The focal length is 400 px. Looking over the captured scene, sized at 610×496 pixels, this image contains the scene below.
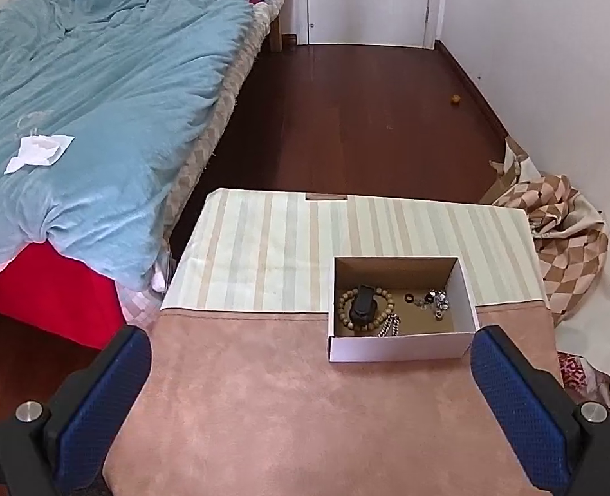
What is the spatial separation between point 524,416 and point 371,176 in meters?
1.41

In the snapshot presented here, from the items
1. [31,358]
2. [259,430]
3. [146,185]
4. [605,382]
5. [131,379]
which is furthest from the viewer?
[31,358]

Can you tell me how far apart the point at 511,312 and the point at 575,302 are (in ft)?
1.50

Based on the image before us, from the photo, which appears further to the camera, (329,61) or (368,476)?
(329,61)

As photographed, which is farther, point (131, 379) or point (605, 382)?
point (605, 382)

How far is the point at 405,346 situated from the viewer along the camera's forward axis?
0.45 metres

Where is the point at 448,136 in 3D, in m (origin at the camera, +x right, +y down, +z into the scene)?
(0.638, -0.485, 1.625)

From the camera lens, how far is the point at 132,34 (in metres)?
1.11

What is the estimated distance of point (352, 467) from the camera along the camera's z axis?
0.40 metres

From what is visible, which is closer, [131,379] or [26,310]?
[131,379]

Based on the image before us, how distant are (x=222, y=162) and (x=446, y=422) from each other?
1314 millimetres

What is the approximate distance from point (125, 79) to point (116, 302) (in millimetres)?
504

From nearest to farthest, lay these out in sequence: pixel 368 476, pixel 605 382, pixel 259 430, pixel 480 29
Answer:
pixel 368 476
pixel 259 430
pixel 605 382
pixel 480 29

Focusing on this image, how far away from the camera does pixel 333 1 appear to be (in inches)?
84.60

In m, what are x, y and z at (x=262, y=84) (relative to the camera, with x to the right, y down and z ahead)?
(-0.232, -0.872, 1.976)

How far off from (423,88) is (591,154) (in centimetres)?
118.5

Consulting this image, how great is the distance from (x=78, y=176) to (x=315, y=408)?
0.47 meters

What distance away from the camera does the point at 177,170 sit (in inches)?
27.47

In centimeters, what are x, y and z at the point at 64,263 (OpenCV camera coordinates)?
(-41.3, 3.4, 58.8)

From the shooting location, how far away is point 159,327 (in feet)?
1.71

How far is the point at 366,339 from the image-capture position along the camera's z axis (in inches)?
17.09

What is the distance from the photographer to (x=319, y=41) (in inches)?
93.56

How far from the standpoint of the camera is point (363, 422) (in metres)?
0.43
